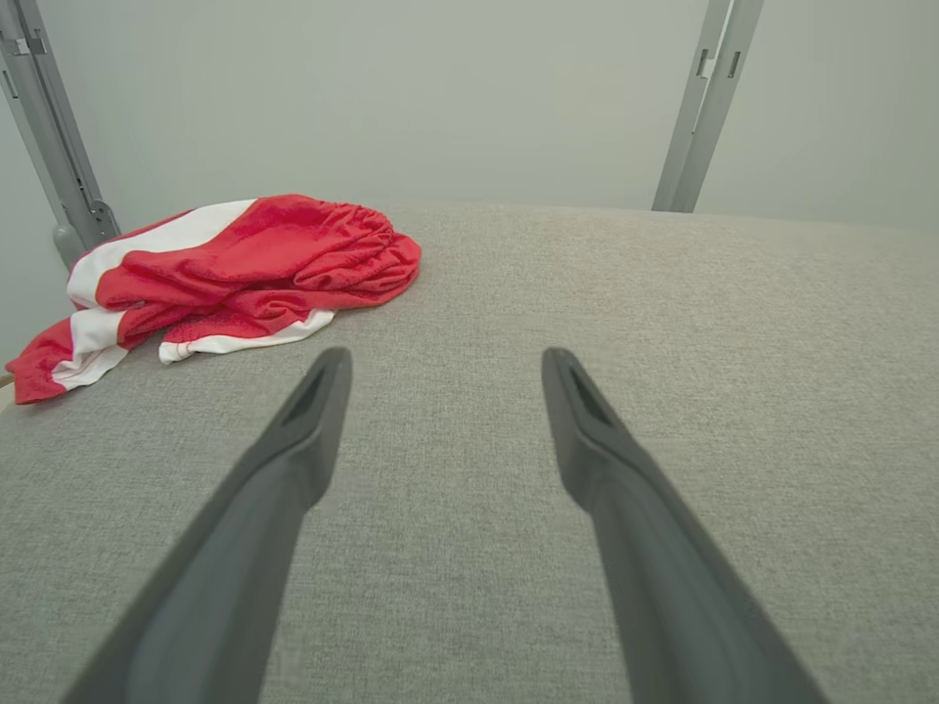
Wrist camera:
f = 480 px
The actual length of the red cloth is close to 8.8 inches.
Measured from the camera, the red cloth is 11.8 inches away.
